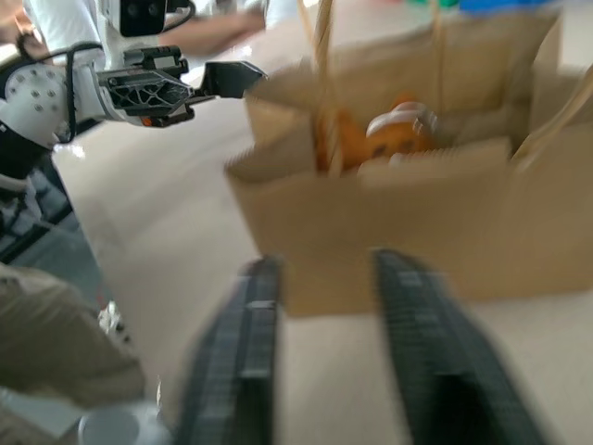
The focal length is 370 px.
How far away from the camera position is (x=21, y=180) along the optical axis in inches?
12.92

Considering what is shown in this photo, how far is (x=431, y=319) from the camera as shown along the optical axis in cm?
6.7

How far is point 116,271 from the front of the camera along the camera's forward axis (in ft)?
1.161

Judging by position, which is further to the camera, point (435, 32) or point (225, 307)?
point (435, 32)

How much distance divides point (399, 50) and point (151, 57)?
0.194 m

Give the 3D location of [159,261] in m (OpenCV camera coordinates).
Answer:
(-0.120, 0.036, 0.331)

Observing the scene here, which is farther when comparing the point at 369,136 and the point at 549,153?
the point at 369,136

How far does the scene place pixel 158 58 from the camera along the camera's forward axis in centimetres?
29.5

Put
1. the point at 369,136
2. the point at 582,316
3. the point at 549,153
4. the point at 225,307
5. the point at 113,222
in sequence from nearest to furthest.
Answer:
1. the point at 225,307
2. the point at 549,153
3. the point at 582,316
4. the point at 369,136
5. the point at 113,222

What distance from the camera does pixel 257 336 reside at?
64 millimetres

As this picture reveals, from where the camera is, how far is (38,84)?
0.309 meters

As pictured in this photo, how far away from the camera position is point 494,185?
14.1 centimetres

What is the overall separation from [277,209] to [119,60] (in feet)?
0.726

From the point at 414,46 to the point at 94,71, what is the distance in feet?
0.829

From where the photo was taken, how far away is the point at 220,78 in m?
0.293

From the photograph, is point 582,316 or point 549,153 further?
point 582,316

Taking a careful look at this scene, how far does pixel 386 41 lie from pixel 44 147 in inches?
12.08

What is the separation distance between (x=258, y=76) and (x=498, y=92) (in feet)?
0.604

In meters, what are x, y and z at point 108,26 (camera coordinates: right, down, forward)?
(-0.140, -0.150, 0.277)

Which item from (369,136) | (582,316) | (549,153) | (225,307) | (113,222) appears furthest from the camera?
(113,222)

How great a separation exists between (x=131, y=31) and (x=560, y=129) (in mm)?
290

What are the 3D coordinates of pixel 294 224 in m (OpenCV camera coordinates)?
(0.001, 0.001, 0.161)

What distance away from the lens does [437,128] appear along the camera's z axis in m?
0.279
